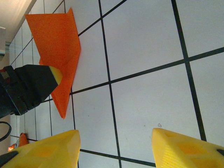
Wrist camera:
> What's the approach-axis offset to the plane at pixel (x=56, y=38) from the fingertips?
8.2 in.
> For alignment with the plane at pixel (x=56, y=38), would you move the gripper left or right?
Left.
